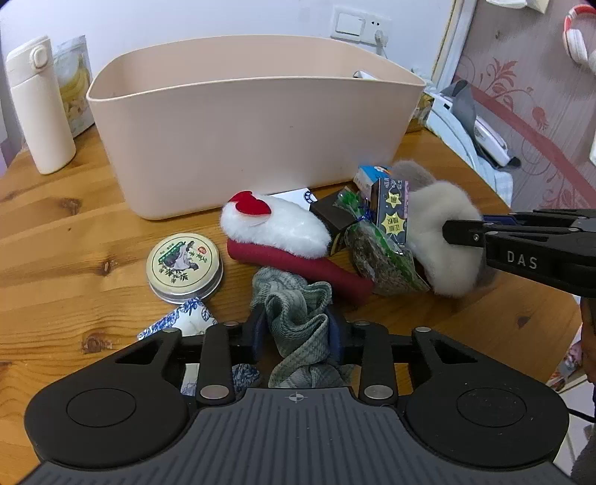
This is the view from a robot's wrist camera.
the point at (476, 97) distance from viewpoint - 605 mm
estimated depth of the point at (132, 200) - 191 mm
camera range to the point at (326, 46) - 310 mm
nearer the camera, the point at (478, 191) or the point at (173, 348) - The point at (173, 348)
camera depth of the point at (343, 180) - 263 mm
